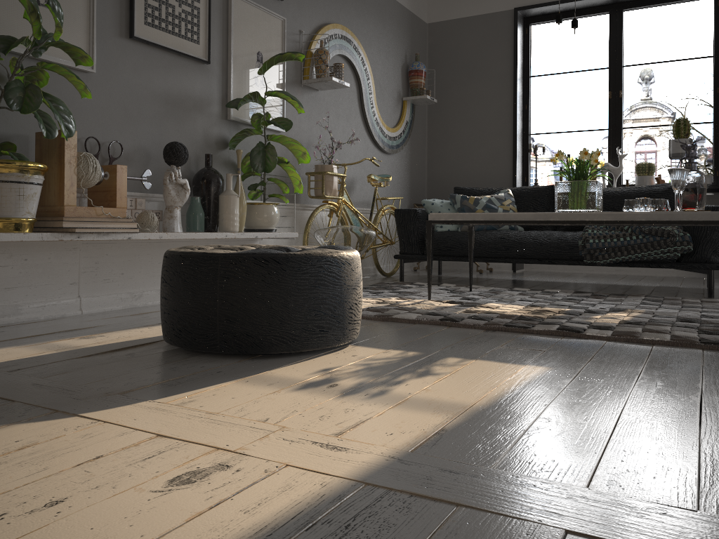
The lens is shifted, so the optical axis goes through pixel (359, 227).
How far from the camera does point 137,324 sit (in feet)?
8.68

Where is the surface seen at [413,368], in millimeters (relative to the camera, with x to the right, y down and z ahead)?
(162, 423, 1852)

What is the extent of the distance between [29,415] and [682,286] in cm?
460

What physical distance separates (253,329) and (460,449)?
94 cm

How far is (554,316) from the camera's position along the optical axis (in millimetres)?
2845

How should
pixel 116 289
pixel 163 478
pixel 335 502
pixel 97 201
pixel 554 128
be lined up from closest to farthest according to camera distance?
pixel 335 502
pixel 163 478
pixel 97 201
pixel 116 289
pixel 554 128

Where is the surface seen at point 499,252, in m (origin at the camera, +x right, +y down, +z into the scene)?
(1.01, 0.18, 4.50)

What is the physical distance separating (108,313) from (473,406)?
211 cm

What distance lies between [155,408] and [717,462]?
3.77 ft

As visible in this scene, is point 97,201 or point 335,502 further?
point 97,201

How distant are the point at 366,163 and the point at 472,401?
4091 mm

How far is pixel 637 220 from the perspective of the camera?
2917mm

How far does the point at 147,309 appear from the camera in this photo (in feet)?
10.3

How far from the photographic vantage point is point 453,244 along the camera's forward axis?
4.67 m

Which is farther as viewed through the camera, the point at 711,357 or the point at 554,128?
the point at 554,128

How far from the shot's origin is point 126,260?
321 centimetres

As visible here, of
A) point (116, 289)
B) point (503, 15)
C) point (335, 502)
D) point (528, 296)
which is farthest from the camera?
point (503, 15)

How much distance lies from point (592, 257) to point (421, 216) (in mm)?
1349

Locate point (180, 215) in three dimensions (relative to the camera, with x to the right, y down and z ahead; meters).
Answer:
(-0.95, -0.06, 3.28)

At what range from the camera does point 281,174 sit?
438 centimetres

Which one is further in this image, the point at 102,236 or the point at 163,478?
the point at 102,236

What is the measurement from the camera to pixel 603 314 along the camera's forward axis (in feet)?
9.65

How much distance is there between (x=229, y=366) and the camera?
1.86 m
